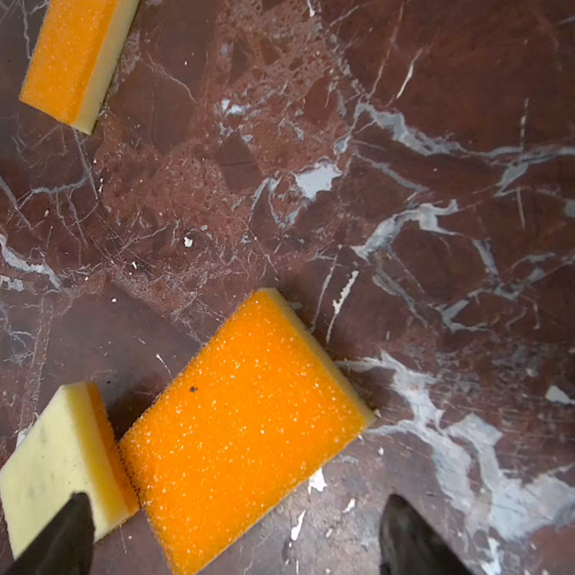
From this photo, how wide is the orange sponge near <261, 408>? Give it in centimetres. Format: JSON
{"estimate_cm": 6.8}

